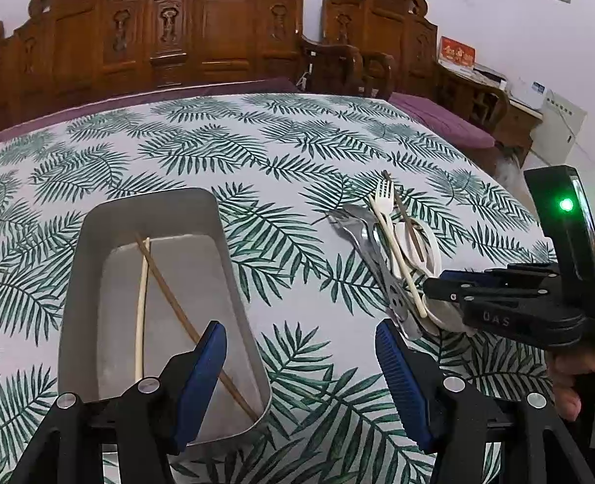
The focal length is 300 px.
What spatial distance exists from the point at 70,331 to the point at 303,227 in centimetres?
24.2

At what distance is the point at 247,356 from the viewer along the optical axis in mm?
204

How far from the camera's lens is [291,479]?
0.143 m

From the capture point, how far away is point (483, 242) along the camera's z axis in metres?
0.343

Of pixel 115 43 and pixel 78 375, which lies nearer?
pixel 78 375

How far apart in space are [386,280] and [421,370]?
0.642ft

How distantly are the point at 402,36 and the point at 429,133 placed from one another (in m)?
1.090

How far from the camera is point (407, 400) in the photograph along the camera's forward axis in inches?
2.89

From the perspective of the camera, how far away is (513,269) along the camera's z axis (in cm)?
21.5

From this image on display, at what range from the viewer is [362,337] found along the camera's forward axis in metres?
0.228

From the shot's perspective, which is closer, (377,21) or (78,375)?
(78,375)

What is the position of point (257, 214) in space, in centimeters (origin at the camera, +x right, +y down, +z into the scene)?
(-4.4, -3.1, 32.9)

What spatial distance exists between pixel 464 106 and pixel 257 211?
145.5cm

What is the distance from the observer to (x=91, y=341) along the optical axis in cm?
17.7

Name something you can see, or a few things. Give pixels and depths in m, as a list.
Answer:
- grey tray (146, 205): 0.251 m
- cream chopstick (141, 304): 0.221 m
- brown chopstick (175, 304): 0.227 m

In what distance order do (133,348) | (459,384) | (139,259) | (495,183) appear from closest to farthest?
(459,384), (133,348), (139,259), (495,183)

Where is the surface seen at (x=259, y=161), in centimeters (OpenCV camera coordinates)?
(-5.4, -11.5, 41.7)

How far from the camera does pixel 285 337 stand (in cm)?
22.1
